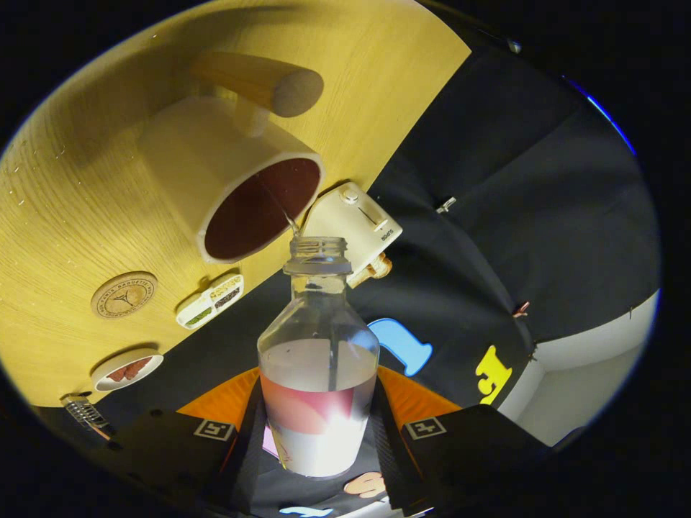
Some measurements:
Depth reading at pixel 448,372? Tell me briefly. Maybe 79.3 centimetres.
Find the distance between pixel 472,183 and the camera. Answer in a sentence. I'd say 90.6 centimetres.
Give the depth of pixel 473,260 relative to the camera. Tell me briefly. Approximately 105.9 centimetres.
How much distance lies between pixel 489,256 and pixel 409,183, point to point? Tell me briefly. 59.1 centimetres or so.
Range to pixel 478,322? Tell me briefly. 94.8 centimetres, roughly.
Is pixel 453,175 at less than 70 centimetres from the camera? no
